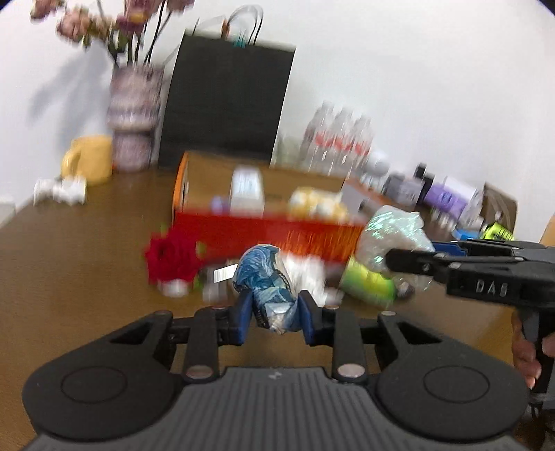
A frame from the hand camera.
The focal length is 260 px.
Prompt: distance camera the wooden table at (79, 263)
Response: 22.6cm

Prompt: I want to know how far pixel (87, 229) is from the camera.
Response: 28.3cm

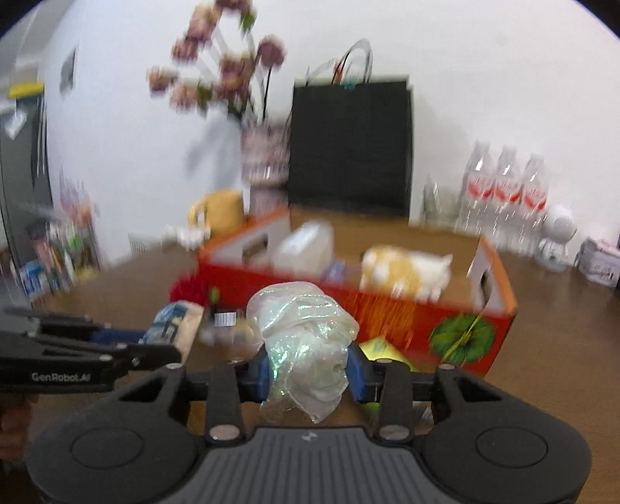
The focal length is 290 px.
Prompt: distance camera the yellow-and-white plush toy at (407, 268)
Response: 30.5cm

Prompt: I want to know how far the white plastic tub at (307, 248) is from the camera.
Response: 34.0cm

